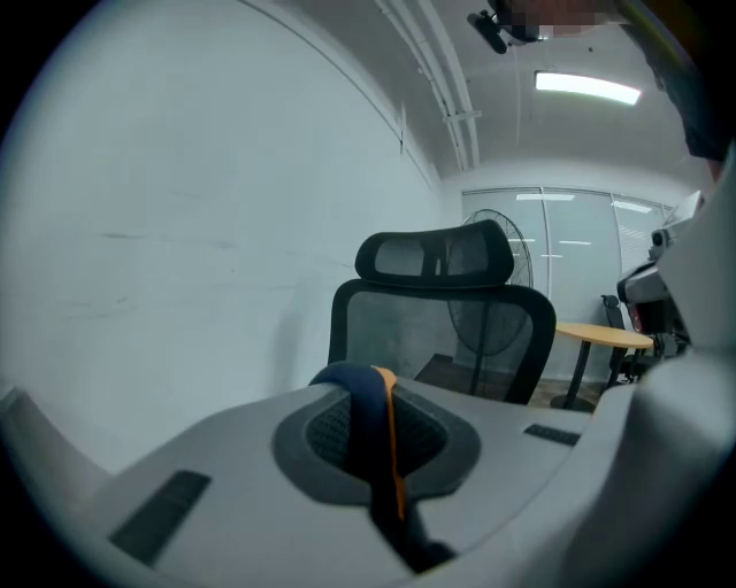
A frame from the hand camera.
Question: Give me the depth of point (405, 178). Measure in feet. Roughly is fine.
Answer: 4

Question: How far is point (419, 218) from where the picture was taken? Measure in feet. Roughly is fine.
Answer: 5

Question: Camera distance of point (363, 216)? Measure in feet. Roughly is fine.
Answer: 3

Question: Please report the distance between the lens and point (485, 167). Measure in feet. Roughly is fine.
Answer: 6

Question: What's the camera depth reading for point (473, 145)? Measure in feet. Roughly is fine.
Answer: 5

